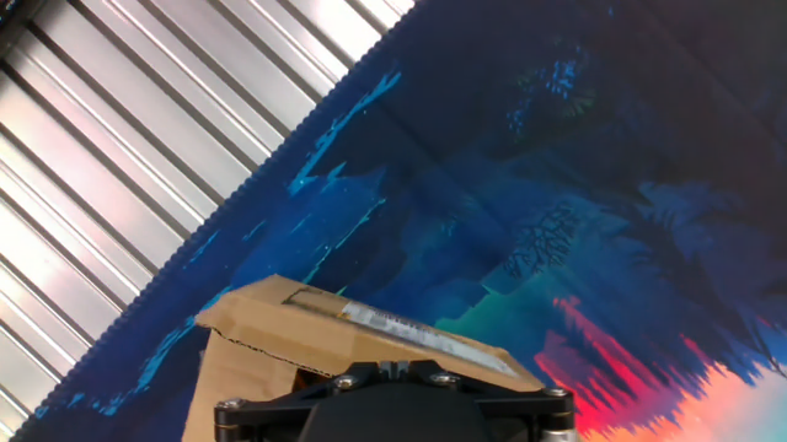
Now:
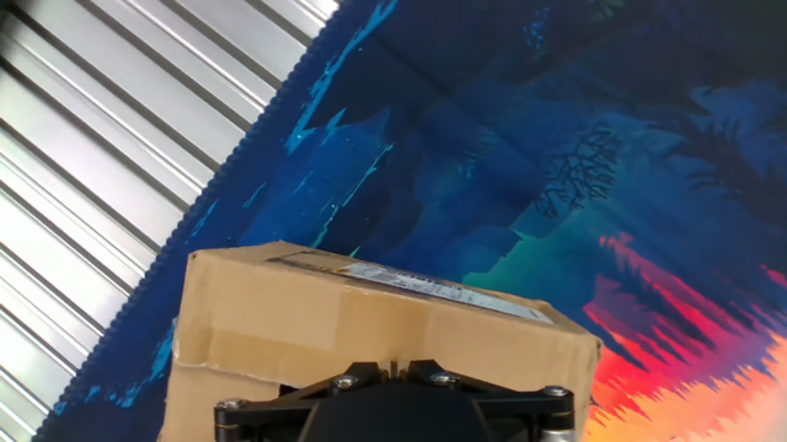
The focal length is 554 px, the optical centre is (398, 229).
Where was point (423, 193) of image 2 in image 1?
[408, 245]
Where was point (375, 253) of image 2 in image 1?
[360, 293]
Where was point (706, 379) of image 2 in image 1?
[627, 425]
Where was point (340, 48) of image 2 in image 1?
[346, 109]
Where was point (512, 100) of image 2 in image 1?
[492, 172]
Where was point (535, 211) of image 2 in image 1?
[502, 271]
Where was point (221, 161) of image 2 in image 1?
[226, 196]
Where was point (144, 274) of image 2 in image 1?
[139, 292]
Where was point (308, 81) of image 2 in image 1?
[314, 134]
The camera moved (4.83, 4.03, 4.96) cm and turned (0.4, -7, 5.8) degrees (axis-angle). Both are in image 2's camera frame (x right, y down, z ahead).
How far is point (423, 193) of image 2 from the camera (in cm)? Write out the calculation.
Match in image 1: (408, 245)
Lens distortion: small
Without the rotation = (408, 245) rotated by (-0.4, 7, -5.8) degrees = (478, 244)
Shift in x = 478 − 423 = 55 px
Pixels from centre = 478 − 398 = 80 px
Depth = (focal length × move right − pixels from centre × move ahead) ÷ shift = (554 × 4.83 − 80 × 4.96) ÷ 55 = (2675.82 − 396.8) ÷ 55 = 2279.02 ÷ 55 = 41.4 cm
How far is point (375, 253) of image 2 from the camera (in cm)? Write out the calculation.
Match in image 1: (360, 293)
Lens distortion: small
Without the rotation = (360, 293) rotated by (-0.4, 7, -5.8) degrees = (435, 297)
Shift in x = 435 − 375 = 60 px
Pixels from centre = 435 − 398 = 37 px
Depth = (focal length × move right − pixels from centre × move ahead) ÷ shift = (554 × 4.83 − 37 × 4.96) ÷ 60 = (2675.82 − 183.52) ÷ 60 = 2492.3 ÷ 60 = 41.5 cm
